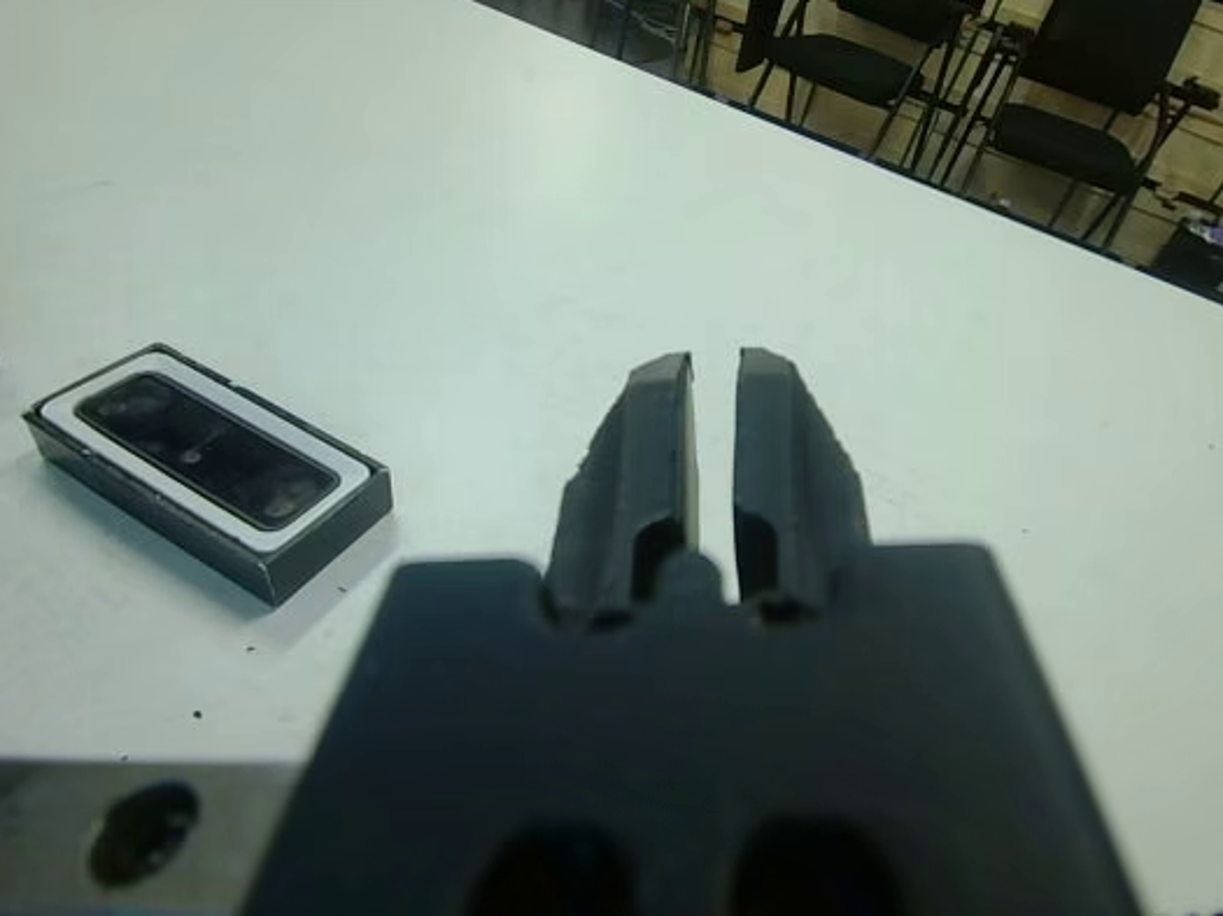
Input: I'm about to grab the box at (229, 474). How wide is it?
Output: about 0.052 meters
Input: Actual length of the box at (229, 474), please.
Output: about 0.107 meters
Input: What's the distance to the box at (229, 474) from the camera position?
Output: about 0.217 meters
